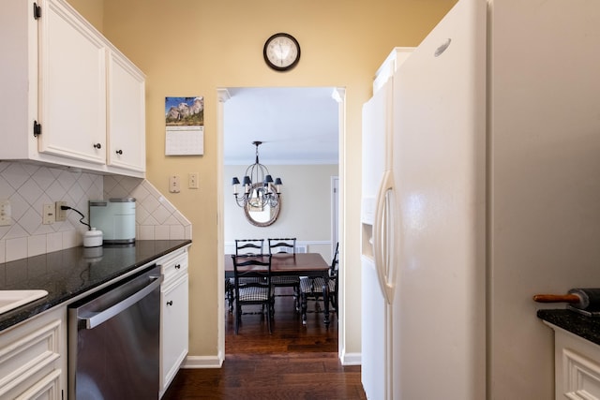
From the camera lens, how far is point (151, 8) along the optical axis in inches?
81.5

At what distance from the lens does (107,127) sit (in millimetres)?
1620

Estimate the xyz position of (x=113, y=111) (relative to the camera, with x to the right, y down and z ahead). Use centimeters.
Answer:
(-108, -51, 167)

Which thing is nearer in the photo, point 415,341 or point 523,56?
point 523,56

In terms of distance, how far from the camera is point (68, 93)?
4.32ft

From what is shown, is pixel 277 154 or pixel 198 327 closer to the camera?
pixel 198 327

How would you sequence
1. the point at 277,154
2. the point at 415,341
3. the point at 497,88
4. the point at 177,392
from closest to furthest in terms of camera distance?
1. the point at 497,88
2. the point at 415,341
3. the point at 177,392
4. the point at 277,154

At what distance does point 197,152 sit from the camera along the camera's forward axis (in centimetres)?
207

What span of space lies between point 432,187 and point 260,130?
123 inches

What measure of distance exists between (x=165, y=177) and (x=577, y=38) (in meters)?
2.18

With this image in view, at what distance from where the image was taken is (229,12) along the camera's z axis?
2.07 meters

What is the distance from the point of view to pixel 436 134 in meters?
0.91

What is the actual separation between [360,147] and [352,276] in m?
0.95

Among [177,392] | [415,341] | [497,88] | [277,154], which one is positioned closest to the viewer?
[497,88]

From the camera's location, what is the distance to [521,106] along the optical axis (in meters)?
0.78

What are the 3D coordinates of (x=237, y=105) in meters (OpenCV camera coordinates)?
(-0.63, -0.95, 2.88)

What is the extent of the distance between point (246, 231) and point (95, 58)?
488 centimetres

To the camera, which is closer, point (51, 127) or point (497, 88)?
point (497, 88)

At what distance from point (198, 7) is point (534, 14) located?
2079 mm

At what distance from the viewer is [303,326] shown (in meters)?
2.97

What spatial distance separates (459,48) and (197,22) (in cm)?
193

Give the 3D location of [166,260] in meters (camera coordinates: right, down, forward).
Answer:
(-0.79, 0.36, 1.71)

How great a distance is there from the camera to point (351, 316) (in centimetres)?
210
